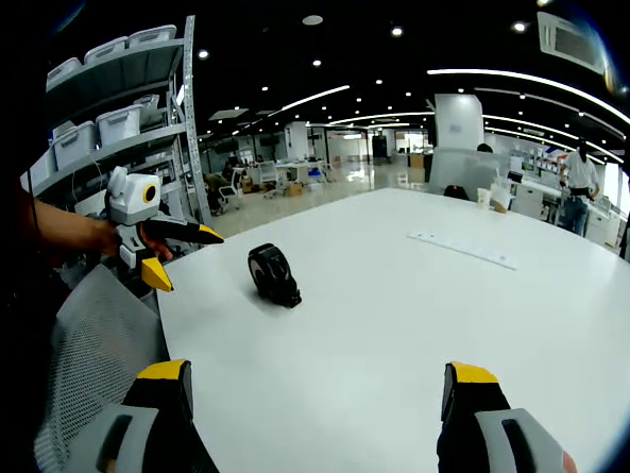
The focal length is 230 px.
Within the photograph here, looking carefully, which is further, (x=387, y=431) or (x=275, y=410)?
(x=275, y=410)

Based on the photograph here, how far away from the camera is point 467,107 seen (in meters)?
3.804

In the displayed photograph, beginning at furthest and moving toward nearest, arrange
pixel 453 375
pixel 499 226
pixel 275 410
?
pixel 499 226 > pixel 275 410 > pixel 453 375

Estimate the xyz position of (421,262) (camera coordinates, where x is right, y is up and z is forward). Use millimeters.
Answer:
(219, -50, 425)

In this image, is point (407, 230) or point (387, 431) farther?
point (407, 230)

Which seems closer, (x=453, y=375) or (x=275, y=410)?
(x=453, y=375)

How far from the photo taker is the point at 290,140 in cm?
529.6

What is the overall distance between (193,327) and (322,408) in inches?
9.67

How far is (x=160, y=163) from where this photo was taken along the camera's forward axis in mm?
1774

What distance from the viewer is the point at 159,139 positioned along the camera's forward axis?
2.795 ft

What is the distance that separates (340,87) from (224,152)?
323.2 centimetres

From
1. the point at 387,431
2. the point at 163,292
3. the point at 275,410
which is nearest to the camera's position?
the point at 387,431

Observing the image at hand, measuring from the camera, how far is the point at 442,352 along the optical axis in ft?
0.713

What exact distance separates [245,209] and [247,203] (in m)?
0.564

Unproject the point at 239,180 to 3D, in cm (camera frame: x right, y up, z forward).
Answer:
(-181.6, 138.1, 512.2)

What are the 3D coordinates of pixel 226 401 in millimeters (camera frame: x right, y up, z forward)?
(-100, -180, 186)

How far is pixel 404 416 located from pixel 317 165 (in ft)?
17.173

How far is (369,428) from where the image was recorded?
0.148m

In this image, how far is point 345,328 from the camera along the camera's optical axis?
0.284 meters

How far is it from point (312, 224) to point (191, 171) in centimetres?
71.0

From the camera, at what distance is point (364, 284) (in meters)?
0.379

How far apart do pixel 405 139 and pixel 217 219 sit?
15.548 ft

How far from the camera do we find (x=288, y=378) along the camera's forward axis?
0.709 feet
